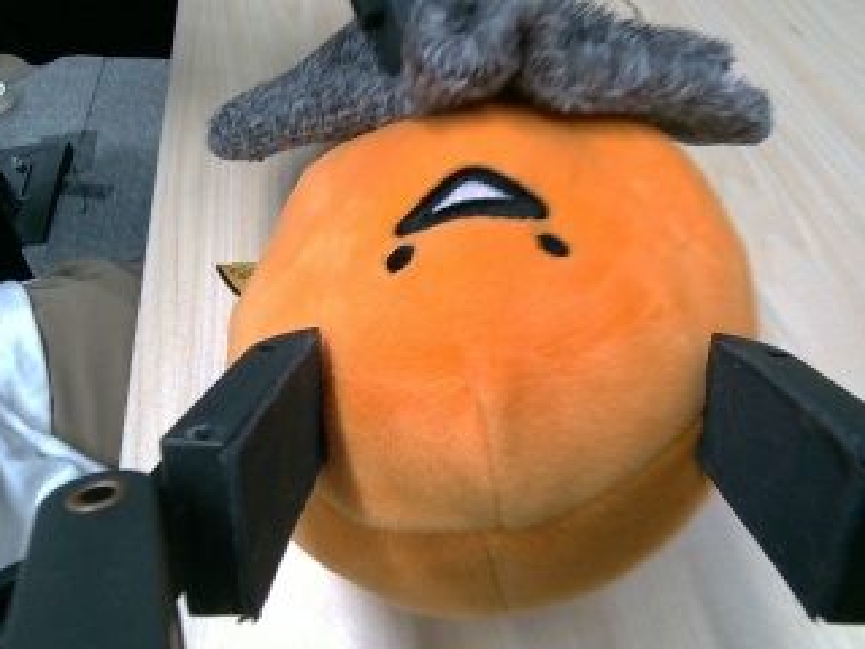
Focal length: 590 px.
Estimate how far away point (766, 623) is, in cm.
15.6
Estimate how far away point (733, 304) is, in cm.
11.1
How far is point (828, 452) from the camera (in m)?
0.069
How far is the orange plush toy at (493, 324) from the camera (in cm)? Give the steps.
Real size ≈ 9.6 cm
Endpoints: (419, 116), (588, 587)
Size in pixels = √((588 − 419)² + (587 − 116)²) = 500 px
Depth = focal length × real size / size in pixels = 590 × 9.6 / 500 = 11.3 cm
